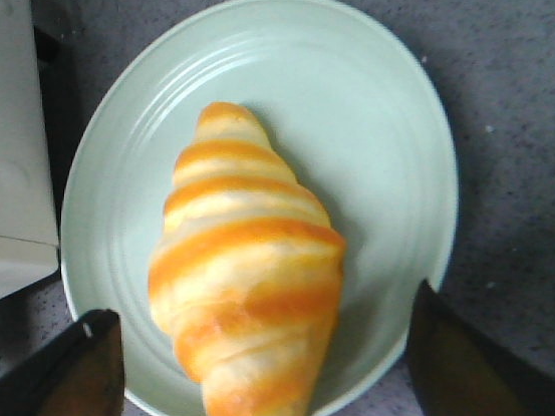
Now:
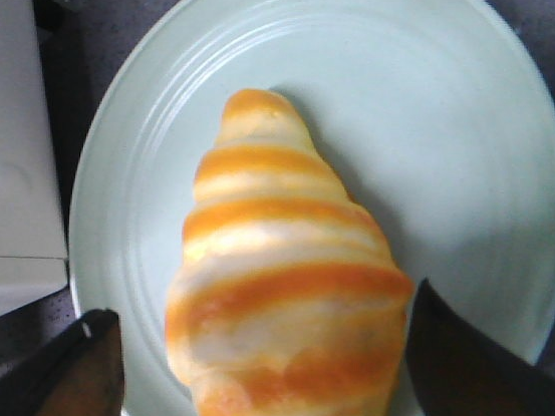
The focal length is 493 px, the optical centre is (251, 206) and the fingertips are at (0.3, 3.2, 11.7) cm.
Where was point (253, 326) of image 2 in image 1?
[220, 267]
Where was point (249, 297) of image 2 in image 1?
[217, 245]
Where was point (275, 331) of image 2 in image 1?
[237, 270]
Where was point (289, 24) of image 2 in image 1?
[252, 54]
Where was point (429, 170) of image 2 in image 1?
[360, 165]
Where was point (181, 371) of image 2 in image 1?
[161, 317]
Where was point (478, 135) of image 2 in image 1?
[395, 137]
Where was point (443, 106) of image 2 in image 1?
[369, 116]
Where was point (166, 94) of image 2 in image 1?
[149, 110]
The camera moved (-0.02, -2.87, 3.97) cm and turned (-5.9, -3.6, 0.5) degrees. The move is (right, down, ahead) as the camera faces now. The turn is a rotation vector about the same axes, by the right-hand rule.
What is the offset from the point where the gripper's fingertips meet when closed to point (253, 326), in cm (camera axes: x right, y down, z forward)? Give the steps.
Same point in image 1: (220, 267)
Lens distortion: small
Without the rotation = (220, 267) rotated by (5.9, 3.6, -0.5) degrees = (251, 216)
Shift in y = 216 - 326 = -110 px
Pixels from centre = 216 - 206 = 10 px
Depth = (focal length · move down - pixels from centre · move ahead) / shift = (493 · (-2.87) - 10 · 3.97) / (-110) = (-1414.91 - 39.7) / (-110) = -1454.61 / (-110) = 13.2 cm
Right of the camera = (x - centre x) · depth / focal length = (253 - 251) · 13.2 / 493 = 0.1 cm
Down from the camera = (y - centre y) · depth / focal length = (326 - 206) · 13.2 / 493 = 3.2 cm
From the fingertips = (right, down, depth) - fingertips = (0.1, 3.2, 13.2) - (0.3, 3.2, 11.7) = (-0.2, 0.0, 1.5) cm
Would closing now pinch that exact spot? maybe
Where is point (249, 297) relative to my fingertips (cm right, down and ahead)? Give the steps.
Same point in image 1: (217, 245)
Lens distortion: small
Without the rotation = (217, 245) rotated by (5.9, 3.6, -0.5) degrees = (248, 194)
Shift in y = 194 - 297 = -103 px
Pixels from centre = 194 - 206 = -12 px
Depth = (focal length · move down - pixels from centre · move ahead) / shift = (493 · (-2.87) - (-12) · 3.97) / (-103) = (-1414.91 - (-47.64)) / (-103) = -1367.27 / (-103) = 13.3 cm
Right of the camera = (x - centre x) · depth / focal length = (249 - 251) · 13.3 / 493 = -0.1 cm
Down from the camera = (y - centre y) · depth / focal length = (297 - 206) · 13.3 / 493 = 2.5 cm
From the fingertips = (right, down, depth) - fingertips = (-0.1, 2.5, 13.3) - (0.3, 3.2, 11.7) = (-0.4, -0.7, 1.6) cm
Would closing now pinch that exact spot? no
